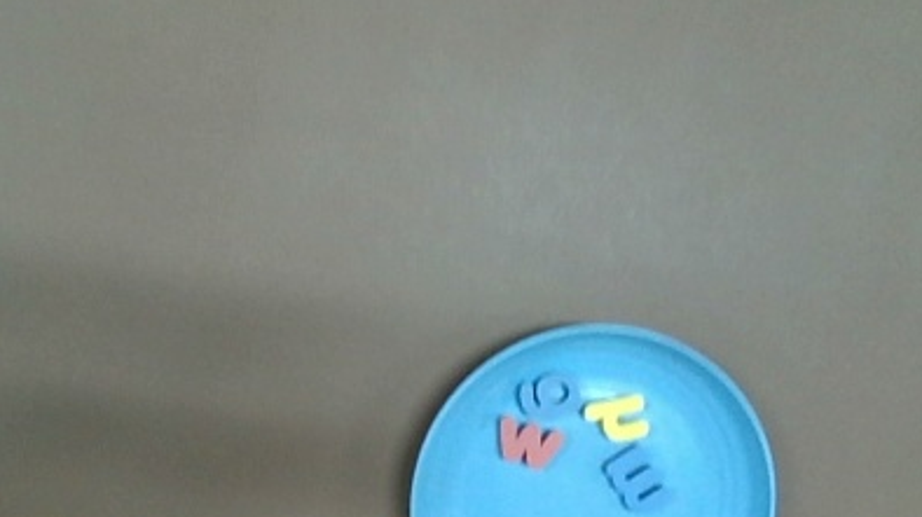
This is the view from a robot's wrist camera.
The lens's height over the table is 48.4 centimeters.
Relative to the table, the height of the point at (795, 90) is 0.0 centimeters.
